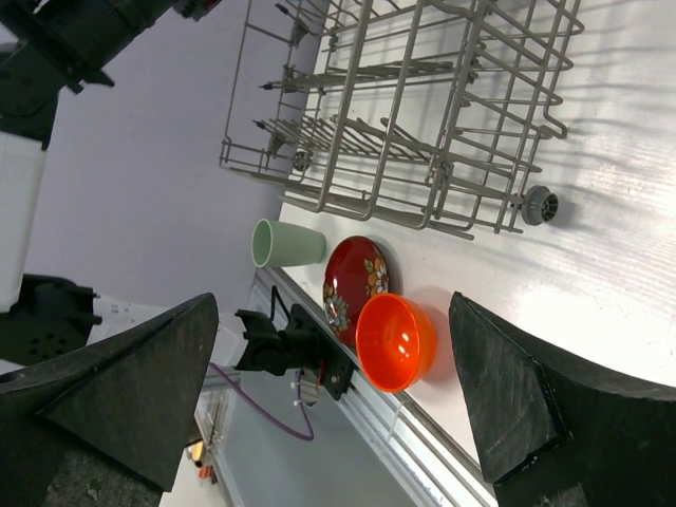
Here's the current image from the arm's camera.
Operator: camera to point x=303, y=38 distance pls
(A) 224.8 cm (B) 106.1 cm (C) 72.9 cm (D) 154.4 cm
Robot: (C) 72.9 cm
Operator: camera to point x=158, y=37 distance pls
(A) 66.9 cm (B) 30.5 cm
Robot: (A) 66.9 cm
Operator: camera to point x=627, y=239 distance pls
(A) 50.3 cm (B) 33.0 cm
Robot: (B) 33.0 cm
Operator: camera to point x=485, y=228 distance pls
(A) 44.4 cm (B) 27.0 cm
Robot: (A) 44.4 cm
